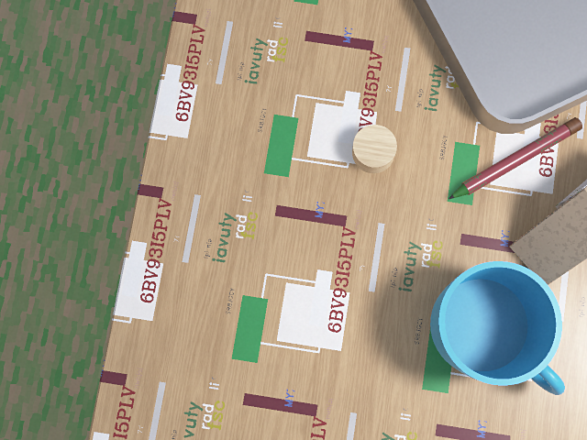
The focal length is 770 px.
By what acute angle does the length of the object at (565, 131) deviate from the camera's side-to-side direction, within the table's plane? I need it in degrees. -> 30 deg
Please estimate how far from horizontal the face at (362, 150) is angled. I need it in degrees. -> 0 deg
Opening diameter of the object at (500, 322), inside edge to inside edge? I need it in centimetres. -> 8.4 cm
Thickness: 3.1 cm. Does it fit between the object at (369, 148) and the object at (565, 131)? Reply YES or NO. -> YES
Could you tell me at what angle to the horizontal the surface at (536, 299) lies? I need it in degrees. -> 87 deg
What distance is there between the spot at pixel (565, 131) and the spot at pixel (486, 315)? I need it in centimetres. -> 17.5 cm
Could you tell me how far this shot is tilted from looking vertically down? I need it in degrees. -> 9 deg
